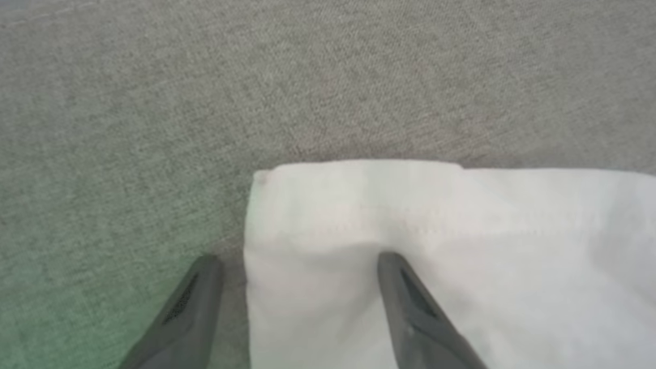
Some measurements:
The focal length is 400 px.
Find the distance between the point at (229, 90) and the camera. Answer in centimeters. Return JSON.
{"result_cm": 11.9}

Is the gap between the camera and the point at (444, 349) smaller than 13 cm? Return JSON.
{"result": true}

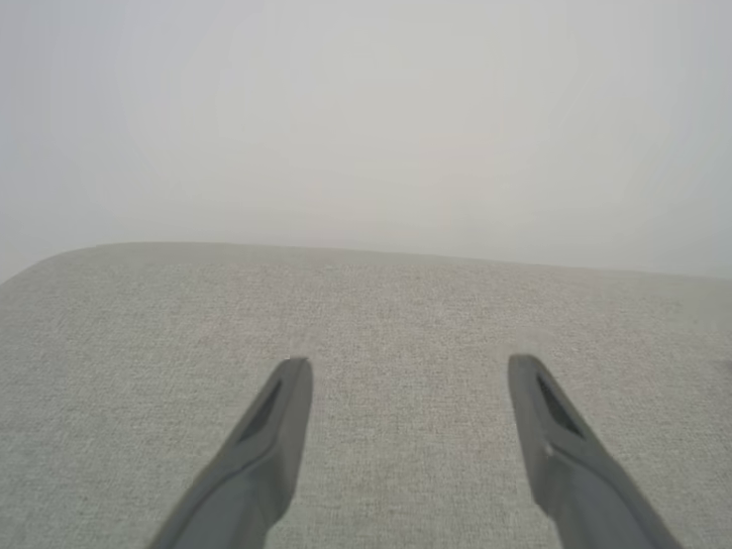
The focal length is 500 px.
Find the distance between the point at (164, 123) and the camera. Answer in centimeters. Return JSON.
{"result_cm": 63.5}

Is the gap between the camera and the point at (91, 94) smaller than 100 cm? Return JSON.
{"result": true}

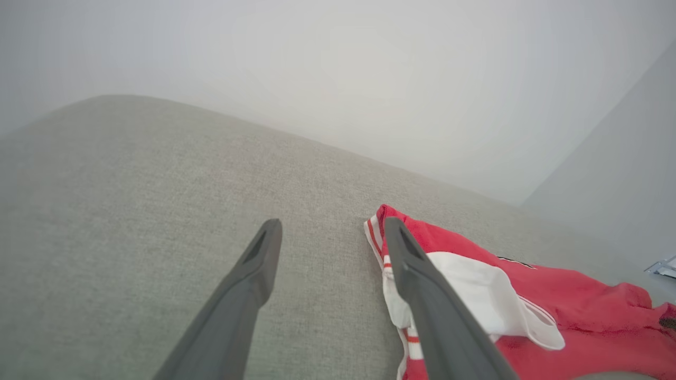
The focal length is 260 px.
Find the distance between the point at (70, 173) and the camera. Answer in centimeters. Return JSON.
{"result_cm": 21.7}

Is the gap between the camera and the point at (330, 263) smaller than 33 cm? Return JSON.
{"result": true}

